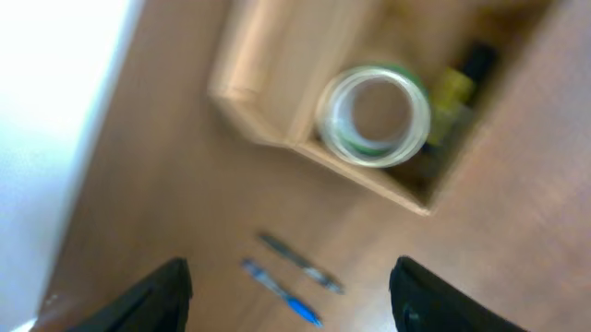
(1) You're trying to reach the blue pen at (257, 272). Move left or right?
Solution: From what I can see, left.
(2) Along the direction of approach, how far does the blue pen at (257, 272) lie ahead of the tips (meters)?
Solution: Approximately 0.27 meters.
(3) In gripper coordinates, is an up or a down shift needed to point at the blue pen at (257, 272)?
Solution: It's down in the gripper's frame.
